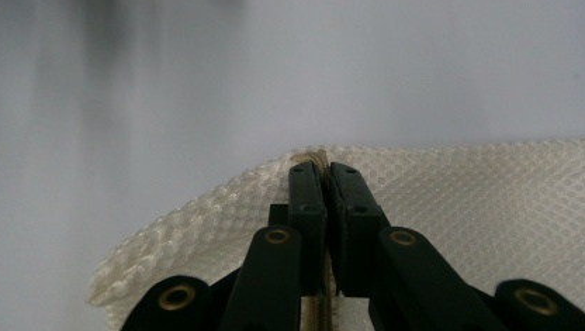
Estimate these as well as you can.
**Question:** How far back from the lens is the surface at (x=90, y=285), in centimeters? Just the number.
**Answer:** 11.5

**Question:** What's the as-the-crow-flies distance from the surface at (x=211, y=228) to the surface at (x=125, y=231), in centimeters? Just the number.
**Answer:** 4.2

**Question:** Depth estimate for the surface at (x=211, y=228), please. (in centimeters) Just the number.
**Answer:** 11.3

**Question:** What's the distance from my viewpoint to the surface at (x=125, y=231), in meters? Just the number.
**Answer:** 0.127

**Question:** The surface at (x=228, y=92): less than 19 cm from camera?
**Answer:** yep

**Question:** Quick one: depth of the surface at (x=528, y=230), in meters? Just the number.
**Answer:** 0.123

